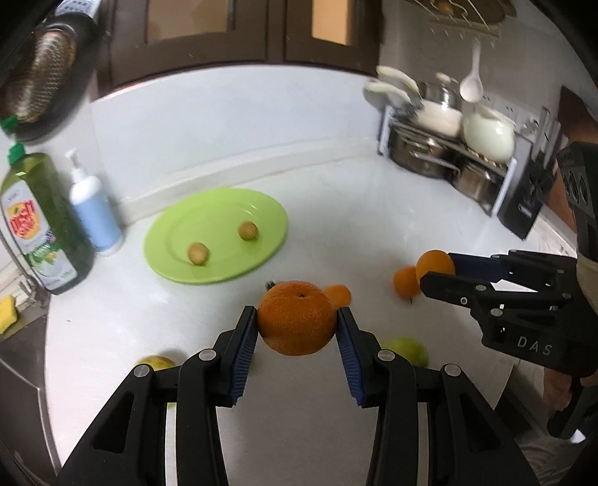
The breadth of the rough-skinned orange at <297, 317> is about 3.8 centimetres.
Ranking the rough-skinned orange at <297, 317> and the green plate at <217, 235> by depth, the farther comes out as the green plate.
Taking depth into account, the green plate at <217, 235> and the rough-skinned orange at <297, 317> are 25.9 centimetres apart.
